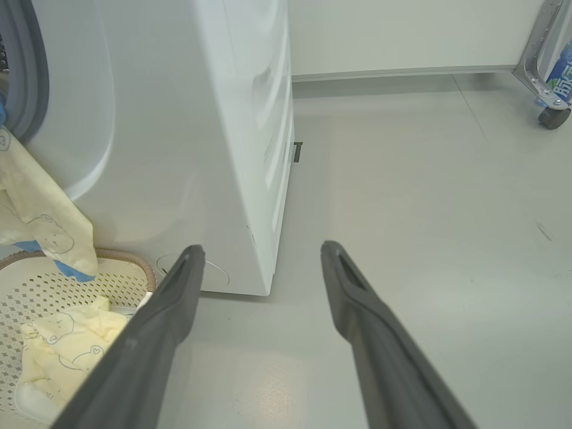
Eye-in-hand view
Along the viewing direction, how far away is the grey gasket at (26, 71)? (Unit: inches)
Somewhere near 8.8 inches.
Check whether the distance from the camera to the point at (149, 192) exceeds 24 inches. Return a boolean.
false
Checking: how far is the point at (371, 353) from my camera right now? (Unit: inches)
About 2.6 inches from the camera.
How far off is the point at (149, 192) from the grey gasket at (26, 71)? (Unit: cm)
The distance is about 14.5 centimetres.
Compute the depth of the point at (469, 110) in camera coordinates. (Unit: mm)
About 803 millimetres from the camera.
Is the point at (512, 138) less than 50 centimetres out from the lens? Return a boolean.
false
